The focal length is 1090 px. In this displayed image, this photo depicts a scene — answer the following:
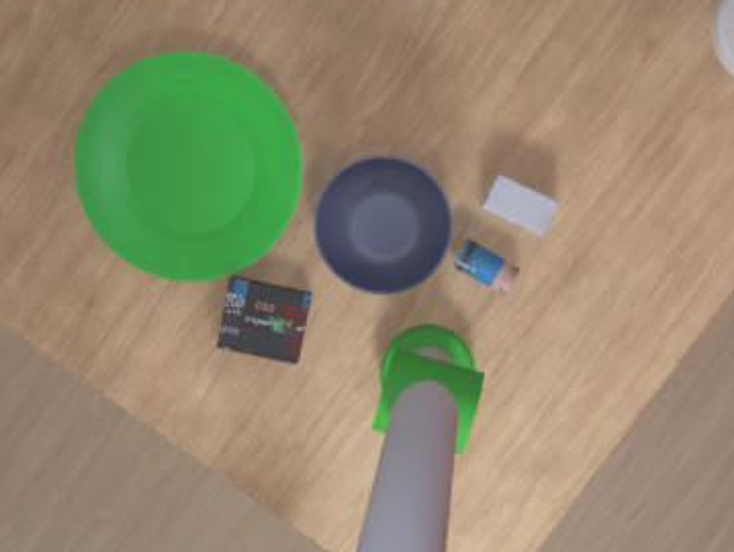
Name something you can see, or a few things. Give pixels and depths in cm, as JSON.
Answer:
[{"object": "battery", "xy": [487, 266], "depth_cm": 109.7}]

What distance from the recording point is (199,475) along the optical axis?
2.10 meters

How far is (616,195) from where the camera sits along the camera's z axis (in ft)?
3.67

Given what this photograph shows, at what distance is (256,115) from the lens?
1.12 meters

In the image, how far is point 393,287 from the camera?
1.11m

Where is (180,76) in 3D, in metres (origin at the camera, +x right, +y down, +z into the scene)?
(-0.186, -0.200, 1.127)

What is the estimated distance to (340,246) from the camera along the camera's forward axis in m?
1.13

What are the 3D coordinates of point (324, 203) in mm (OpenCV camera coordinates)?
(-43, -73, 1114)

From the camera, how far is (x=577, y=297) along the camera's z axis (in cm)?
112.6

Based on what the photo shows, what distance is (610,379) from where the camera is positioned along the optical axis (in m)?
1.13

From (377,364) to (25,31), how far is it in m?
0.49

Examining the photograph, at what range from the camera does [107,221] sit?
113.7cm
